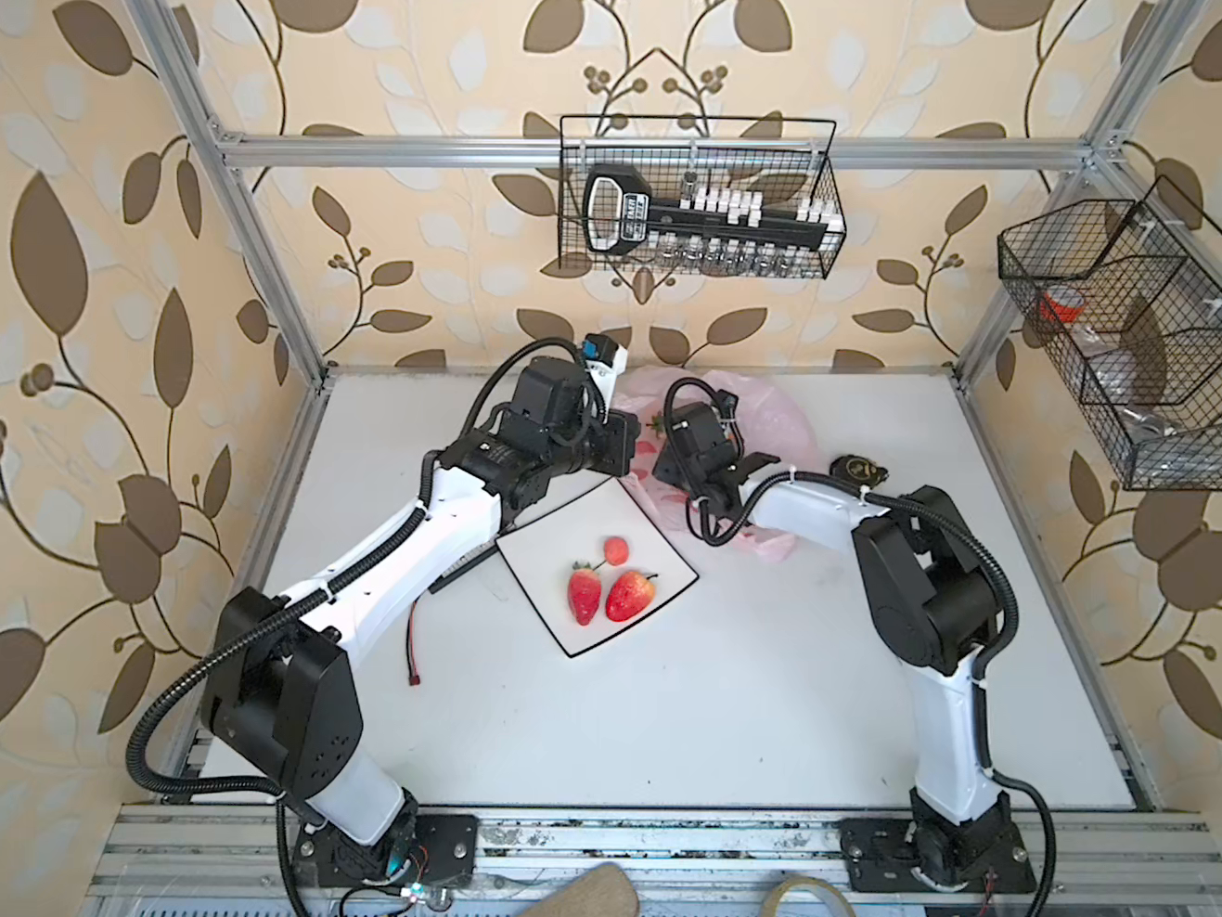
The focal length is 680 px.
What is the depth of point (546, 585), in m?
0.94
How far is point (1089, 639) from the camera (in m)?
0.96
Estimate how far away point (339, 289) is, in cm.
113.6
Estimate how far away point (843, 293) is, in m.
1.14
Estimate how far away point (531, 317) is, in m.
1.19
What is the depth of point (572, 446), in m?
0.68
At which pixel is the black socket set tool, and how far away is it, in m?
(621, 209), 0.856 m
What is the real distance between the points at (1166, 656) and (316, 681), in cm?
97.1
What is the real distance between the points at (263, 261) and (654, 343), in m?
0.65
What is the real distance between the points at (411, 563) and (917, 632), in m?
0.40
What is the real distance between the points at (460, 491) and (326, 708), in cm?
19.0
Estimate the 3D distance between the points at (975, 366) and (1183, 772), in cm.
67.2
